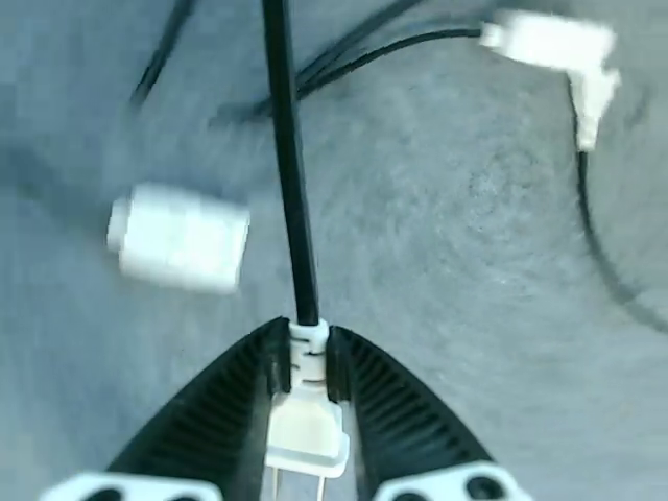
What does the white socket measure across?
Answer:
6.3cm.
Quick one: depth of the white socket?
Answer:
22.9cm.
